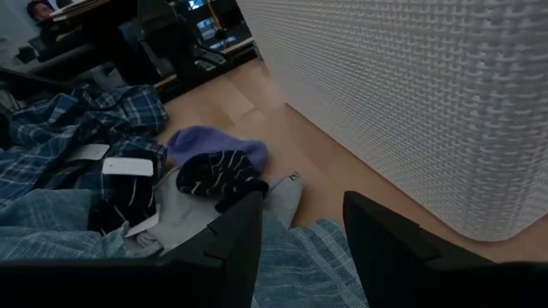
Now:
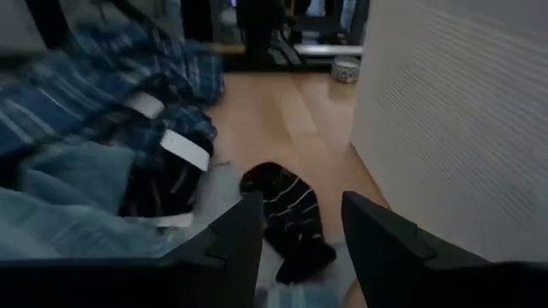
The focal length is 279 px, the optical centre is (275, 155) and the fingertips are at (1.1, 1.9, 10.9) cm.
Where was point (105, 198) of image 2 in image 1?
[65, 227]
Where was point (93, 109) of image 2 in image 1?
[39, 172]
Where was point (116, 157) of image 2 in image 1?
[66, 195]
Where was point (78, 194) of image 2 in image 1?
[35, 230]
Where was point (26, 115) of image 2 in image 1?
out of view
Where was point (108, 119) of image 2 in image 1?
[61, 175]
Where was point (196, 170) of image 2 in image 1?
[144, 178]
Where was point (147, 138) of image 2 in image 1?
[99, 175]
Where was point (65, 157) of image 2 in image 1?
[17, 209]
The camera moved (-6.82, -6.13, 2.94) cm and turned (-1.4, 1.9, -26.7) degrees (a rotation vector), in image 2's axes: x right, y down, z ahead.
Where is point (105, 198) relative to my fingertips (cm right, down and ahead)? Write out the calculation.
Same point in image 1: (65, 227)
Lens distortion: small
With the camera's turn undone = (65, 227) rotated by (1.4, -1.9, 26.7) degrees = (42, 115)
Shift in y = 115 − 198 = -83 px
Pixels from centre = 115 − 155 = -40 px
Depth = (focal length × move down − pixels from centre × move ahead) ÷ shift = (279 × (-6.13) − (-40) × 2.94) ÷ (-83) = (-1710.27 − (-117.6)) ÷ (-83) = -1592.67 ÷ (-83) = 19.2 cm
Right of the camera = (x − centre x) × depth ÷ focal length = (105 − 275) × 19.2 ÷ 279 = -11.7 cm
Down from the camera = (y − centre y) × depth ÷ focal length = (198 − 155) × 19.2 ÷ 279 = 3.0 cm
Offset = (right, down, depth) − fingertips = (-11.7, 3.0, 19.2) − (1.1, 1.9, 10.9) = (-12.8, 1.1, 8.3) cm
Between the fingers? no
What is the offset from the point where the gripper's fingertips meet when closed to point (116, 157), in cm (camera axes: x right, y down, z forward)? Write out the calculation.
Same point in image 1: (66, 195)
Lens distortion: small
With the camera's turn undone = (66, 195) rotated by (1.4, -1.9, 26.7) degrees = (57, 86)
Shift in y = 86 − 157 = -71 px
Pixels from centre = 86 − 155 = -69 px
Depth = (focal length × move down − pixels from centre × move ahead) ÷ shift = (279 × (-6.13) − (-69) × 2.94) ÷ (-71) = (-1710.27 − (-202.86)) ÷ (-71) = -1507.41 ÷ (-71) = 21.2 cm
Right of the camera = (x − centre x) × depth ÷ focal length = (116 − 275) × 21.2 ÷ 279 = -12.1 cm
Down from the camera = (y − centre y) × depth ÷ focal length = (157 − 155) × 21.2 ÷ 279 = 0.2 cm
Offset = (right, down, depth) − fingertips = (-12.1, 0.2, 21.2) − (1.1, 1.9, 10.9) = (-13.2, -1.7, 10.3) cm
Between the fingers? no
